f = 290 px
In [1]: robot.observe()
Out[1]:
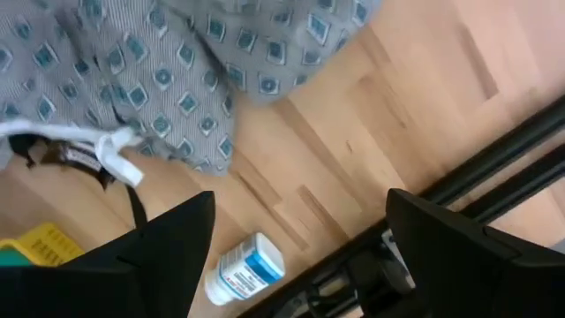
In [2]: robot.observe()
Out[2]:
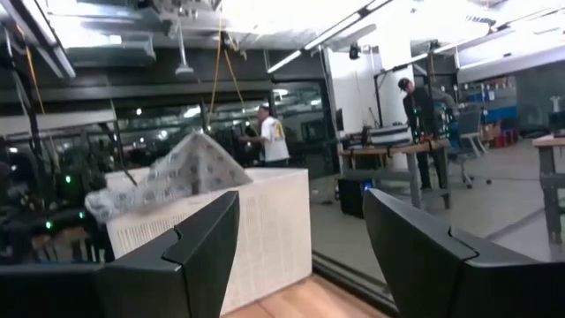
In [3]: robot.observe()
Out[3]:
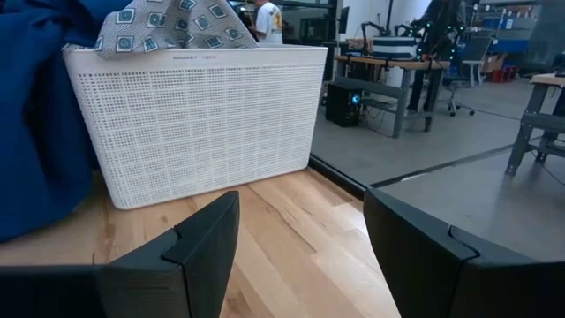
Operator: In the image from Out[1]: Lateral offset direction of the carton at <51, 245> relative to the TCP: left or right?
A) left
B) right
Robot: A) left
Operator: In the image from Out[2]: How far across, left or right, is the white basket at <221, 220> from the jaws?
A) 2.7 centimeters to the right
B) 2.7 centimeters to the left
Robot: B) 2.7 centimeters to the left
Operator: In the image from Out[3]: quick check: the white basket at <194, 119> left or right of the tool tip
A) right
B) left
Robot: B) left
